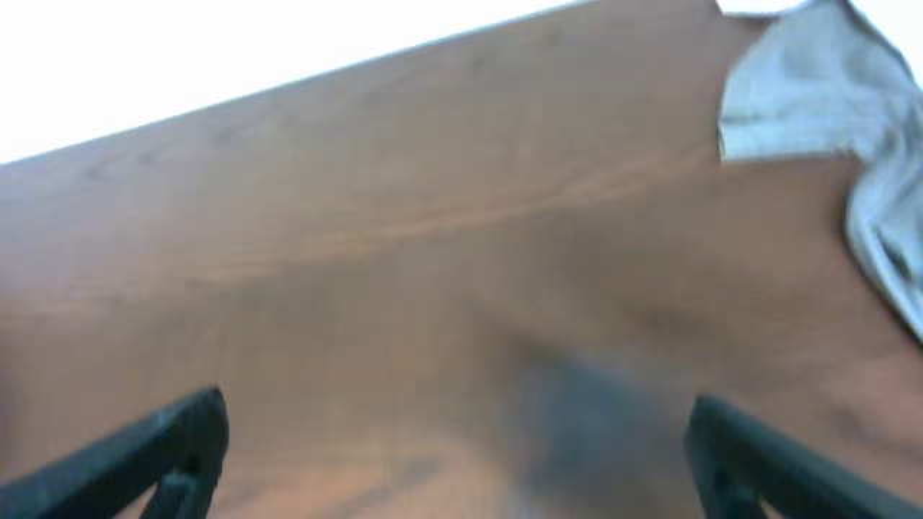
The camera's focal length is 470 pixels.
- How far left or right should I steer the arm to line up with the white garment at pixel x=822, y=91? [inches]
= right: 10
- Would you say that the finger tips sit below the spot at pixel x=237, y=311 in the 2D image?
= yes
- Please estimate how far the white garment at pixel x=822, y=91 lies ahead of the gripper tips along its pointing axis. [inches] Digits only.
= 11
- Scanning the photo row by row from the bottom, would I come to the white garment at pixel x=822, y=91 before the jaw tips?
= no
